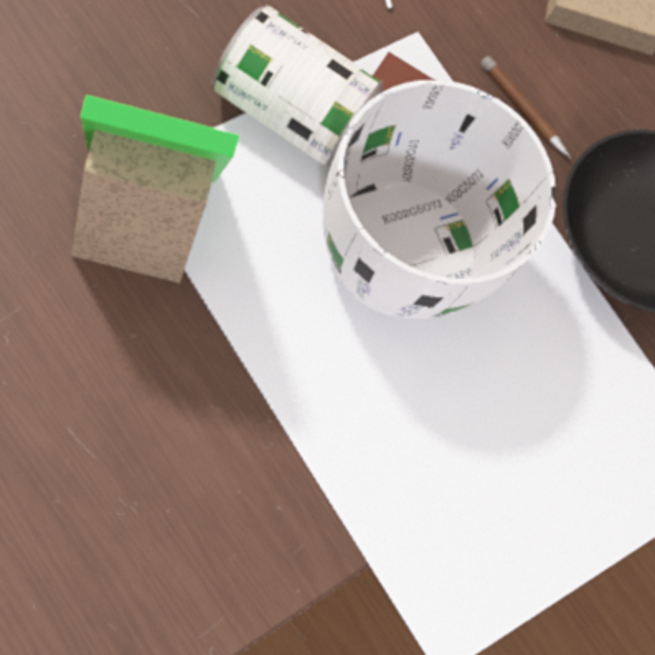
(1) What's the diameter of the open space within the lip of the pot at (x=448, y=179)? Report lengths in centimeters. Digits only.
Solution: 14.7
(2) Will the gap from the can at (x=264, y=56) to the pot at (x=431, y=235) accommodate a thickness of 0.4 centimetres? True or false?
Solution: true
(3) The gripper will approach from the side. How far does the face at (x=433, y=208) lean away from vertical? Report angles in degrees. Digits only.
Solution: 90
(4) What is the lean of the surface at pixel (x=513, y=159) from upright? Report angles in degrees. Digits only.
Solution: 3
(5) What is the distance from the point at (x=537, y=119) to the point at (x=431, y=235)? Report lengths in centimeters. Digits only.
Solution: 13.9
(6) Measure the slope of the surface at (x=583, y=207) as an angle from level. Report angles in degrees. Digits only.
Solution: 38
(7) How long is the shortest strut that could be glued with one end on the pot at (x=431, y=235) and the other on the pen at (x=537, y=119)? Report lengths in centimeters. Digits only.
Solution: 9.4
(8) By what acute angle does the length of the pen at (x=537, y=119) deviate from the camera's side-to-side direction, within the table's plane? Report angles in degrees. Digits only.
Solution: 51
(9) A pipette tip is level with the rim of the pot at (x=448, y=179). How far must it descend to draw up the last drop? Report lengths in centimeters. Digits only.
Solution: 11.2
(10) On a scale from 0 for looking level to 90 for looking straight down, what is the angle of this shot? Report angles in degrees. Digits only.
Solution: 65
